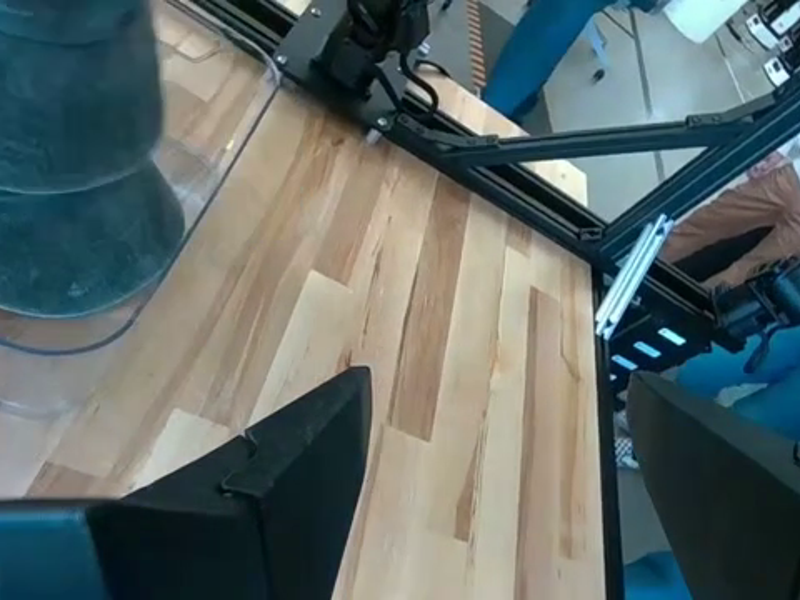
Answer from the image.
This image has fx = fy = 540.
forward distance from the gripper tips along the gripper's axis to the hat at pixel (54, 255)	175 millimetres
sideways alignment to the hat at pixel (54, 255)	left by 226 millimetres
